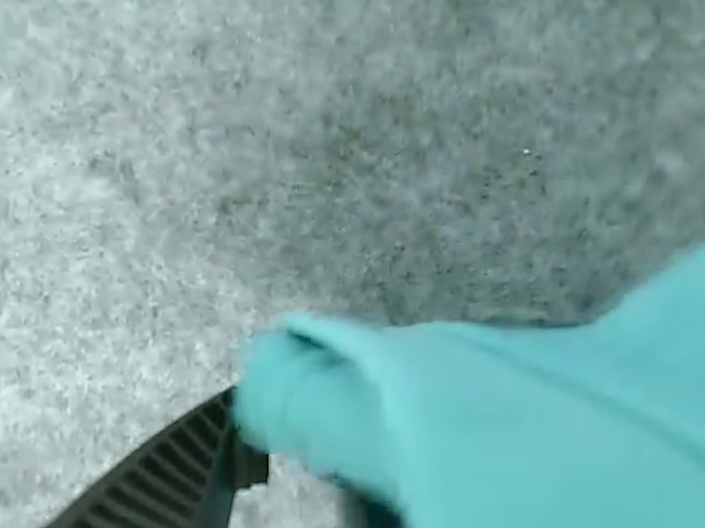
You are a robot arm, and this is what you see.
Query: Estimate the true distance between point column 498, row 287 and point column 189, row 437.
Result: Looks like 8 cm.
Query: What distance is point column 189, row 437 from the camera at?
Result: I'd estimate 11 cm.
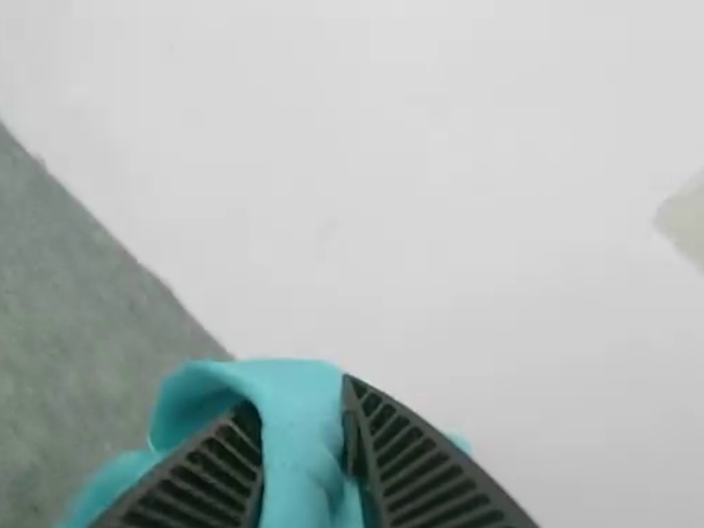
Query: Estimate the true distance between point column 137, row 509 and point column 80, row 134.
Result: Looks like 58 cm.
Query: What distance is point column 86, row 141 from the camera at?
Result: I'd estimate 60 cm.
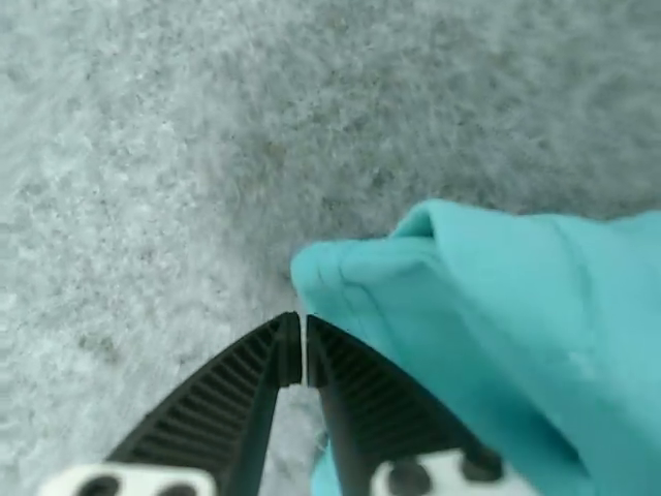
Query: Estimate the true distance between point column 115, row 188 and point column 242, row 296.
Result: Looks like 5 cm.
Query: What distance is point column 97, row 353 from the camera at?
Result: I'd estimate 15 cm.
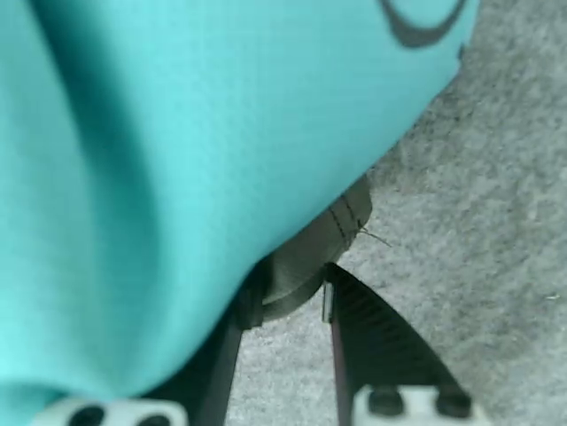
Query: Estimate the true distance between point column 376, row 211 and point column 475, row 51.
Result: Looks like 6 cm.
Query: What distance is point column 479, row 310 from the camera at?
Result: I'd estimate 19 cm.
